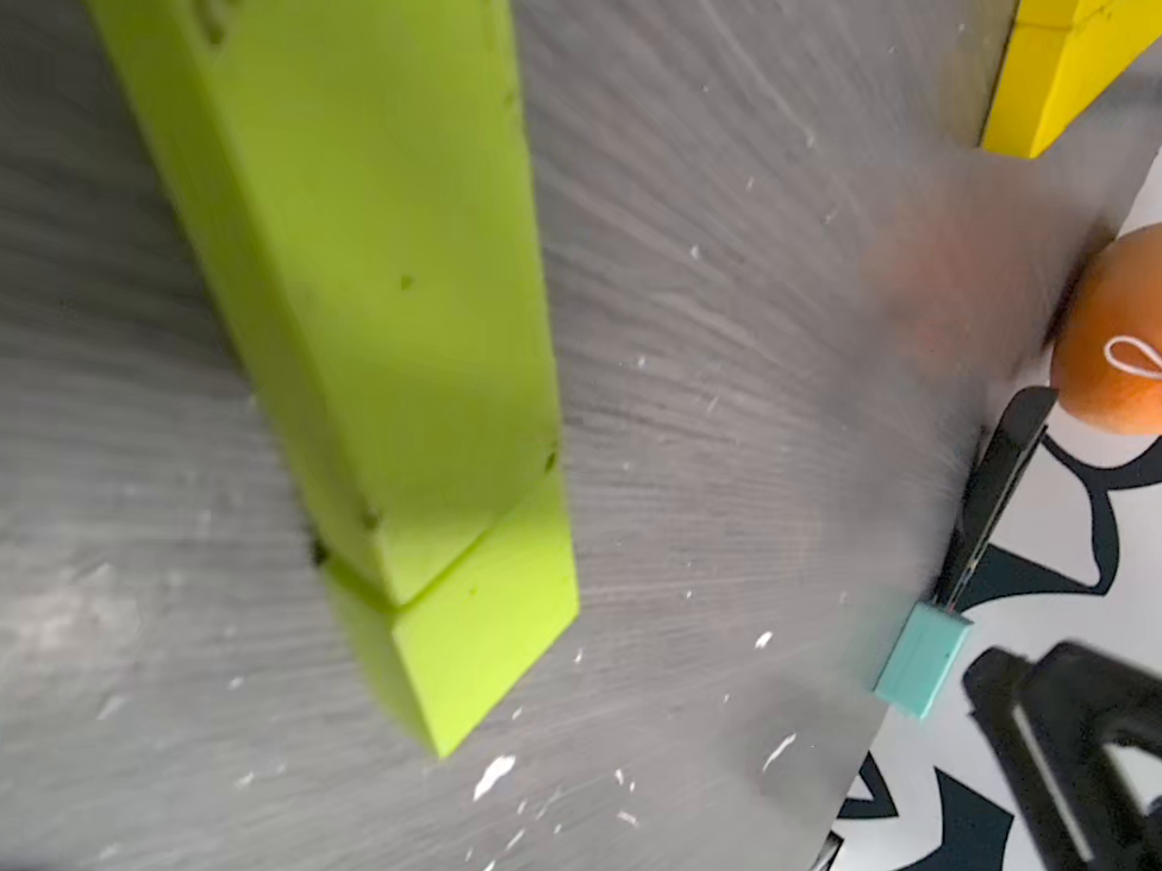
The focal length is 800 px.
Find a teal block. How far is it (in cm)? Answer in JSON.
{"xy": [925, 658], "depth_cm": 48.1}
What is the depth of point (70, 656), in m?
0.077
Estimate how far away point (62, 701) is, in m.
0.079
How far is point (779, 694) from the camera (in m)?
0.313
